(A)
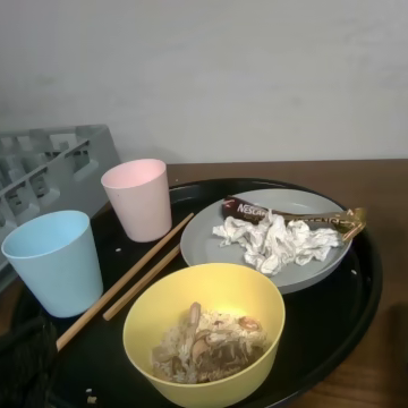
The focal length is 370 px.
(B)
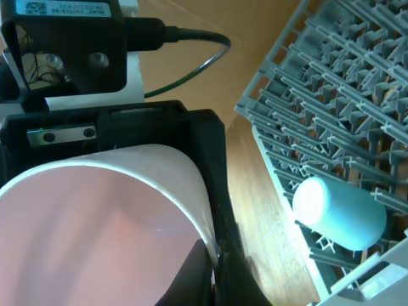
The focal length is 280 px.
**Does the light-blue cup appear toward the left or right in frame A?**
Left

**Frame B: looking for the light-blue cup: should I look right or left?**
Right

